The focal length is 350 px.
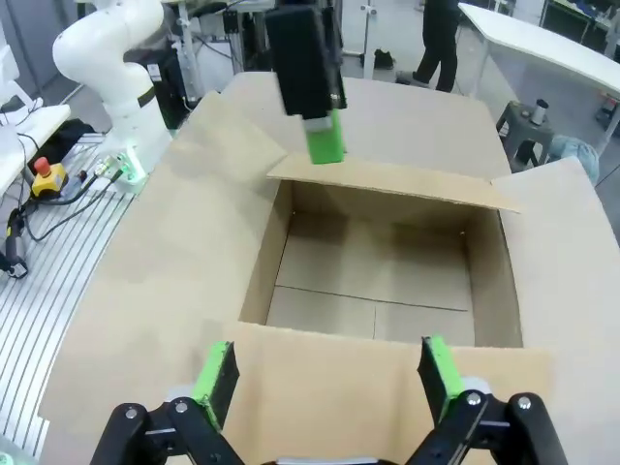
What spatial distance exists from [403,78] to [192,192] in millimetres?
2363

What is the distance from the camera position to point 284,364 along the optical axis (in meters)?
0.22

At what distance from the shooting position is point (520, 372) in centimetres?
20.5

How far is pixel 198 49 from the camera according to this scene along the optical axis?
6.160 feet

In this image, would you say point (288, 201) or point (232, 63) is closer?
point (288, 201)

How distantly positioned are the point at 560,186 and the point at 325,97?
0.31 meters

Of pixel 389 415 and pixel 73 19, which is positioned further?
pixel 73 19

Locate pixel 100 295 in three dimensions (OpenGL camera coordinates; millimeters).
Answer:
(-136, -35, -196)

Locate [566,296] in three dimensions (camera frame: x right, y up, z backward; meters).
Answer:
(0.233, -0.051, -0.256)

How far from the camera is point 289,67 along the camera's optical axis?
0.532ft

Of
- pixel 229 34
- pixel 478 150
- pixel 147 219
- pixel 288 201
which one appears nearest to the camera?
pixel 147 219

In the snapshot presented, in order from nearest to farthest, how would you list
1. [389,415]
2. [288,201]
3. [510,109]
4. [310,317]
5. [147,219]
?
1. [389,415]
2. [147,219]
3. [310,317]
4. [288,201]
5. [510,109]

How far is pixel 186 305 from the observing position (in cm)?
24.7

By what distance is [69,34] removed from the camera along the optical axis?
405mm

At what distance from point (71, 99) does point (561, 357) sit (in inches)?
133.28

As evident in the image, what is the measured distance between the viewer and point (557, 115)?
2231 mm

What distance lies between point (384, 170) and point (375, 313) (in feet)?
0.54

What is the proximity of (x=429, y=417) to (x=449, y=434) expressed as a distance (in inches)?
5.44

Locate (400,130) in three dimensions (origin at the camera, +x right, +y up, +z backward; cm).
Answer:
(16.8, 20.7, -61.8)

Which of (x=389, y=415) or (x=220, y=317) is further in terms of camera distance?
(x=220, y=317)

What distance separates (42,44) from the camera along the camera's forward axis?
7.231 ft

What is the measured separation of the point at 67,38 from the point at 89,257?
41.9cm

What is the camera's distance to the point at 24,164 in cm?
63.7
